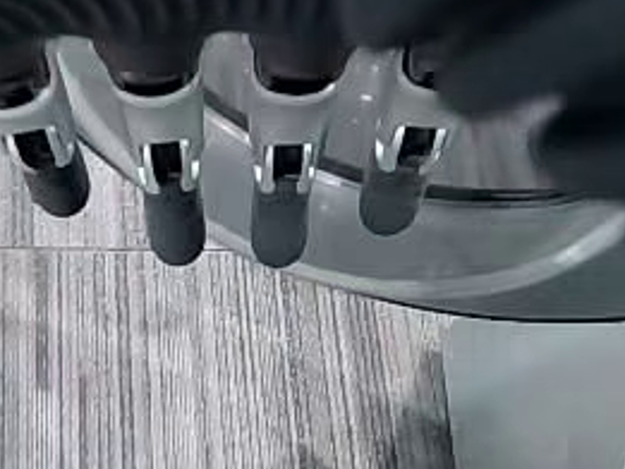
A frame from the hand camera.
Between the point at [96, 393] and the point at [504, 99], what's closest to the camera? the point at [504, 99]
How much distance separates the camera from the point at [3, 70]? around 10.2cm
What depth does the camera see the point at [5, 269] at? around 56.3cm
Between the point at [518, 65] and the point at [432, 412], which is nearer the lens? the point at [518, 65]
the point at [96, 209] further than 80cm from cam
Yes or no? no
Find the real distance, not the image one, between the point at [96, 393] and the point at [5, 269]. around 12.1cm
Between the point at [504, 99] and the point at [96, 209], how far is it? around 55.8cm
